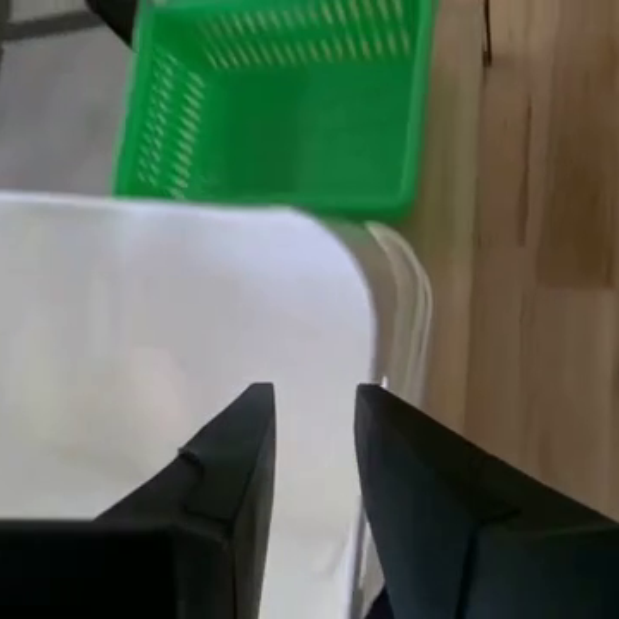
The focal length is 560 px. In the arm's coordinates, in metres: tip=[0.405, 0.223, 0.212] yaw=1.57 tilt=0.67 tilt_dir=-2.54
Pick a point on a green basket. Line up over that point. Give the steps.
Green basket: at (279, 93)
Going straight down, the gripper lands at: (458, 417)
Error right in the picture ≈ -0.098 m
Error up in the picture ≈ 0.212 m
Picture right, in the arm's axes = (cos(yaw), sin(yaw)) = (cos(1.57), sin(1.57)) = (0.001, 1.000)
Picture up, in the arm's axes = (-sin(yaw), cos(yaw)) = (-1.000, 0.001)
Move = error right * picture right + error up * picture up = -0.098 * (0.001, 1.000) + 0.212 * (-1.000, 0.001) = (-0.212, -0.098) m
Target = tip + move = (0.405, 0.223) + (-0.212, -0.098) = (0.193, 0.125) m
Length of the move = sqrt((-0.212)^2 + (-0.098)^2) = 0.234 m
Lined up before moving (within 0.02 m)? 0.234 >= 0.02, so no
